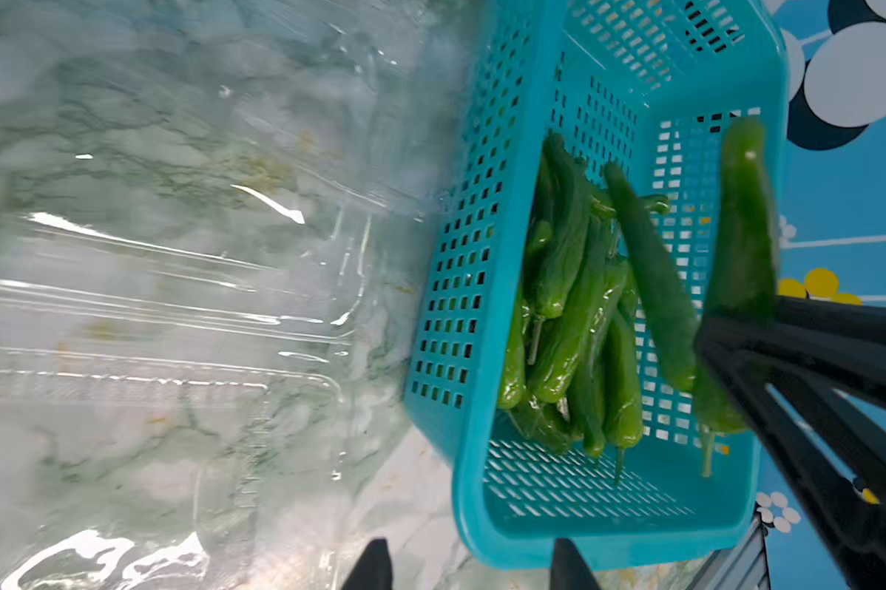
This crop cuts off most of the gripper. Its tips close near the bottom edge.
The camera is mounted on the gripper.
Which one is closer to the fingertips here, the pepper seen at (558, 273) or the teal basket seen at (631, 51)?
the pepper
